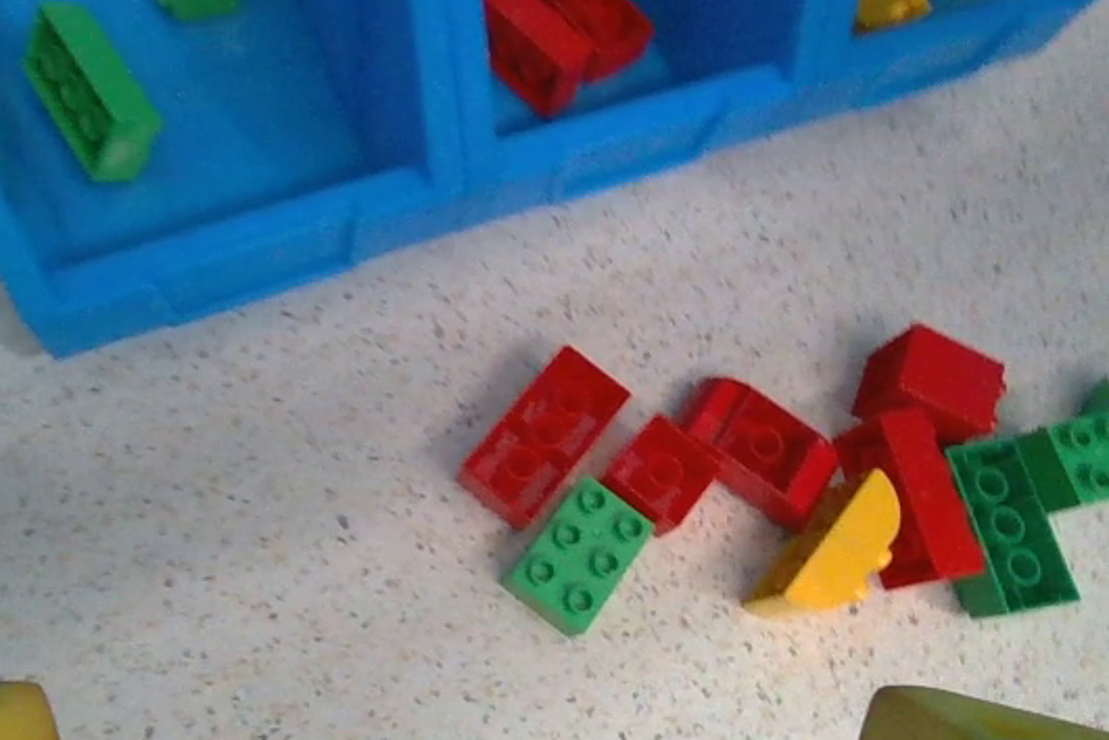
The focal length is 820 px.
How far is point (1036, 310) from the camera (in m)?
0.363
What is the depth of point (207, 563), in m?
0.287
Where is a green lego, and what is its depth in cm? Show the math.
Pixel: (105, 118)
Edges: (37, 14), (141, 171)
Span in the image = sqrt((141 - 37)**2 + (171 - 14)**2) = 188 px
True span ~ 7.1 cm
Depth = focal length * true span / span in the image = 820 * 7.1 / 188 = 31.0 cm
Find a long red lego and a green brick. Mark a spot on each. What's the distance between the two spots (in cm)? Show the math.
Long red lego: pixel (514, 473), depth ~ 28.9 cm
Green brick: pixel (1024, 577), depth ~ 30.0 cm
Offset in the image plane ~ 19.5 cm
Depth offset = 30.0 - 28.9 = 1.1 cm
Straight-line distance = sqrt(offset in the image plane**2 + depth offset**2) = sqrt(19.5**2 + 1.1**2) = 19.5 cm
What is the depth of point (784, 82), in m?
0.318
